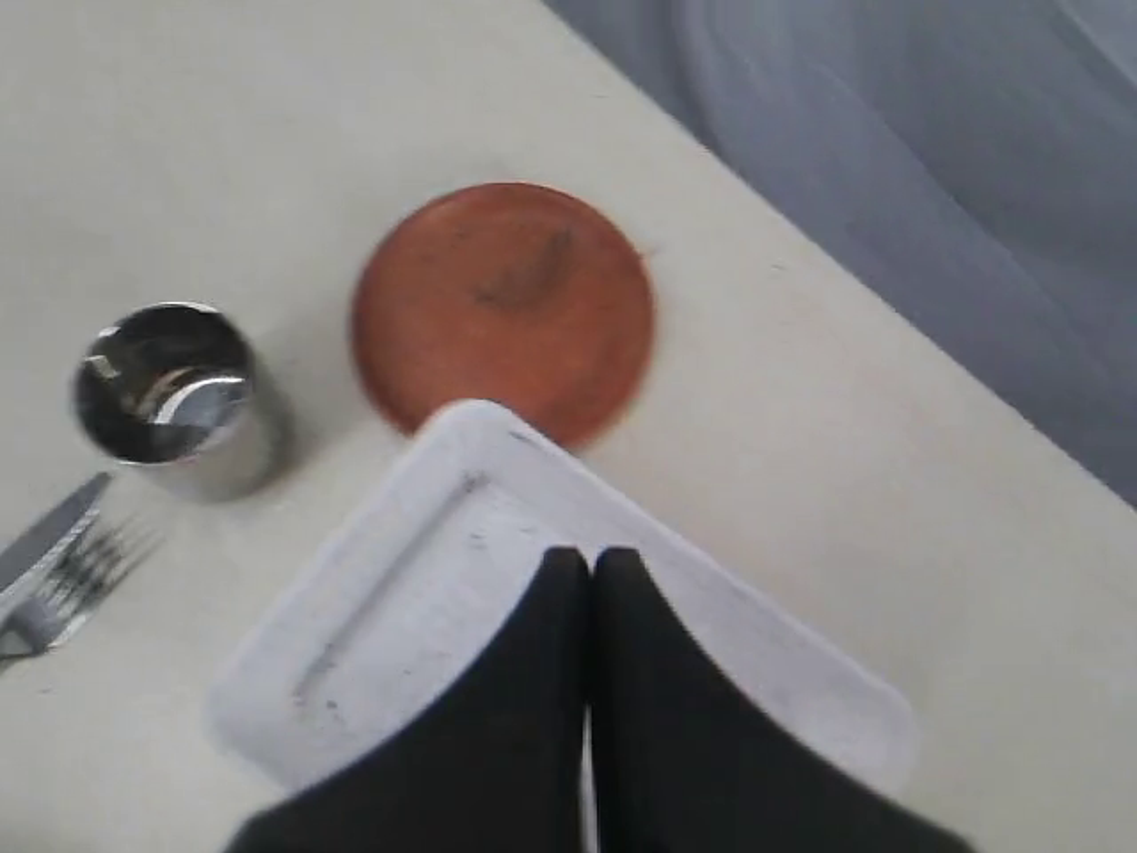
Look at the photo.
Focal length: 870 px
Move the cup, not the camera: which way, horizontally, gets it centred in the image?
right
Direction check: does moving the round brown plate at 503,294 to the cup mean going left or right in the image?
left
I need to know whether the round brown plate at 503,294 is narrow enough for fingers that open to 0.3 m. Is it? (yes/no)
yes
